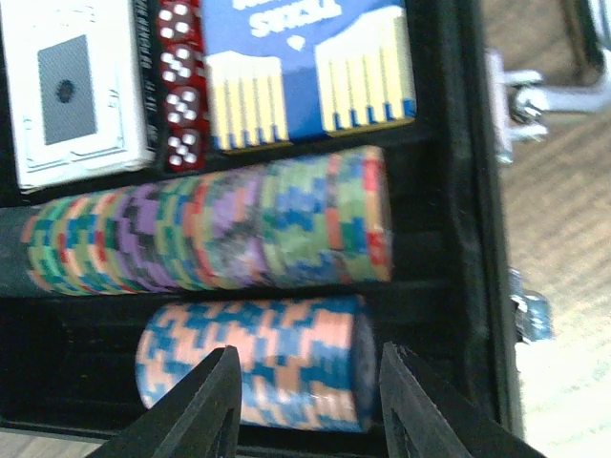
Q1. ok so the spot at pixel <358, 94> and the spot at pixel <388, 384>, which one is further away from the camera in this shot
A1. the spot at pixel <358, 94>

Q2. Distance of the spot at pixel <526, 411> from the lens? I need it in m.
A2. 0.124 m

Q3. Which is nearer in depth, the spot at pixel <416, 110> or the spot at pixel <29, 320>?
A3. the spot at pixel <416, 110>

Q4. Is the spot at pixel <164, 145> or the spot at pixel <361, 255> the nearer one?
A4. the spot at pixel <361, 255>

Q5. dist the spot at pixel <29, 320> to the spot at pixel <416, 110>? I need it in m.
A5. 0.184 m

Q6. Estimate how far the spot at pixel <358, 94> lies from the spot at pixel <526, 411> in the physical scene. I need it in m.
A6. 0.117 m

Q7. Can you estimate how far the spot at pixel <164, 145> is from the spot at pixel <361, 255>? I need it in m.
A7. 0.092 m

